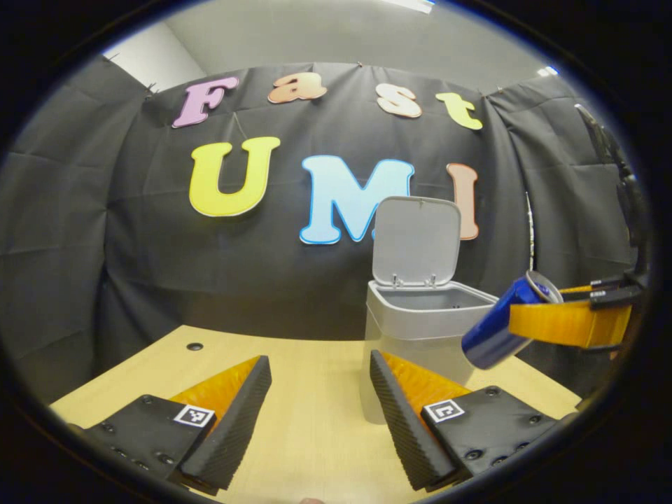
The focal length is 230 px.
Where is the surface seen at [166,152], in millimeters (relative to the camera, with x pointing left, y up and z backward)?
(729, 512, -683)

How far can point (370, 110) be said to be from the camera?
0.804m

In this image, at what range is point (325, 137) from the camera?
78.3 cm

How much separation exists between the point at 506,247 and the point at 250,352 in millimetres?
1203

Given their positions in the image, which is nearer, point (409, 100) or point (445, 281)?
point (445, 281)

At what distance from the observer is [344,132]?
0.791 meters

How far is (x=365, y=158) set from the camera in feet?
2.625

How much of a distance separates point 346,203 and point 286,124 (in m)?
0.462

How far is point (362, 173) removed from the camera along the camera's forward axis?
0.797m

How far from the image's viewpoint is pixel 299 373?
55.7cm

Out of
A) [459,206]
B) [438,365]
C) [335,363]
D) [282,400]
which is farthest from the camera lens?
[459,206]

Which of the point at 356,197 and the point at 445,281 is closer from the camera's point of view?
the point at 445,281

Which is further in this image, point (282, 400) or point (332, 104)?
point (332, 104)

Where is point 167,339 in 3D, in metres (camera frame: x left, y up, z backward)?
(0.621, -0.373, -0.600)

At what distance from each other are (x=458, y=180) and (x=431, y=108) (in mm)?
471

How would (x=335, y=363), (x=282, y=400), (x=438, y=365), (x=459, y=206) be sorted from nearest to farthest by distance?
(x=438, y=365)
(x=282, y=400)
(x=335, y=363)
(x=459, y=206)

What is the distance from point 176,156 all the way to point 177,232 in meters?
0.387

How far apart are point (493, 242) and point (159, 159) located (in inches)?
61.50

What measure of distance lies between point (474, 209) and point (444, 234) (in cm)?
49.7

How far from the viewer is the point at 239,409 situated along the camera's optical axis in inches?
2.75

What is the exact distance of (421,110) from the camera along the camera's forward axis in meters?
0.822

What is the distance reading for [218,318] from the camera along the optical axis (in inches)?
29.93

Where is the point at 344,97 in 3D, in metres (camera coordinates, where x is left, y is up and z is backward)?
(-0.063, 0.799, -0.794)
